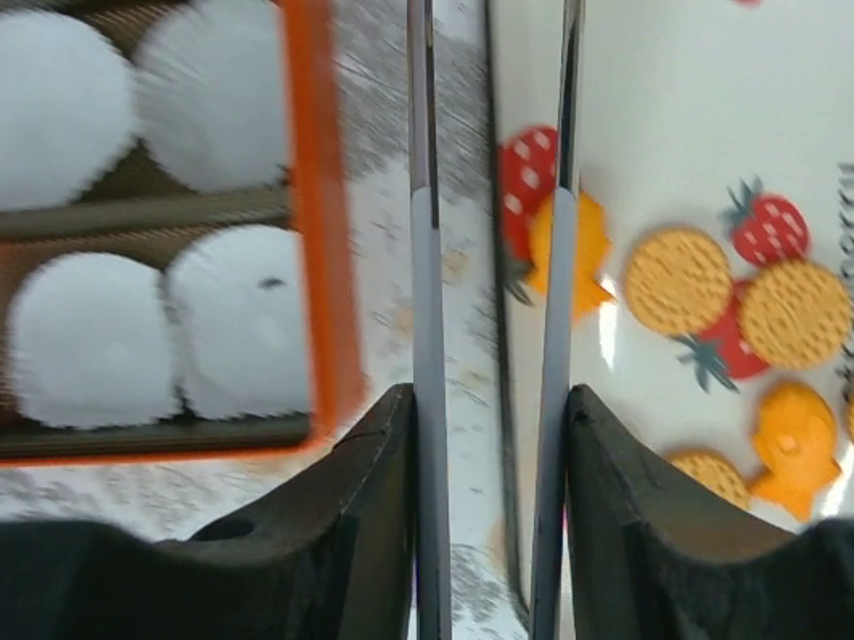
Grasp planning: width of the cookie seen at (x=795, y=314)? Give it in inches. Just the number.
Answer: 1.9
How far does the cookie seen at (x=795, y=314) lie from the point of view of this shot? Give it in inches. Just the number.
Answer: 12.1
